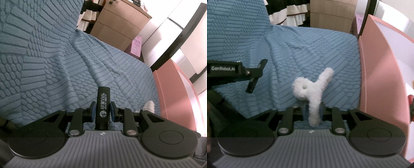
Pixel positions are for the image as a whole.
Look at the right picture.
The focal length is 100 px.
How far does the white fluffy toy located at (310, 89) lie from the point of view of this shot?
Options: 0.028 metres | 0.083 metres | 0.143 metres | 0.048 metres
0.143 metres
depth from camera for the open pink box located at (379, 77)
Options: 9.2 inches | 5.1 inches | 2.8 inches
5.1 inches
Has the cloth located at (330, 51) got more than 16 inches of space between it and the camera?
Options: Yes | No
No
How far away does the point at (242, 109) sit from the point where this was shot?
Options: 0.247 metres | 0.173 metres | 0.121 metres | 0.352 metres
0.173 metres
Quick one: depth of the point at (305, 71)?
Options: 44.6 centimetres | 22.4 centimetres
22.4 centimetres
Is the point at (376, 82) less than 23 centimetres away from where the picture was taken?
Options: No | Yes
Yes
